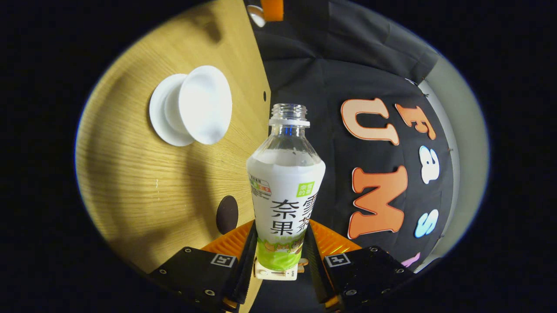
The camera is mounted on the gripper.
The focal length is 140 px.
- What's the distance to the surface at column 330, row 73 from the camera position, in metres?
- About 0.563 meters.
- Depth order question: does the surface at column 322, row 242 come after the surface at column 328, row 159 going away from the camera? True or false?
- False
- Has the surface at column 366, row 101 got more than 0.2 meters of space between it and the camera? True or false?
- True
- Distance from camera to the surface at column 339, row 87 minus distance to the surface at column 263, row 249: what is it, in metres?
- The surface at column 339, row 87 is farther by 0.436 meters.
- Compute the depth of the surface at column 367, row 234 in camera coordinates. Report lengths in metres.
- About 0.418 meters from the camera.
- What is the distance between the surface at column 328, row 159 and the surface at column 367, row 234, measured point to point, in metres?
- approx 0.411 meters
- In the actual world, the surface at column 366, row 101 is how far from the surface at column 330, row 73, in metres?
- Just about 0.249 meters.
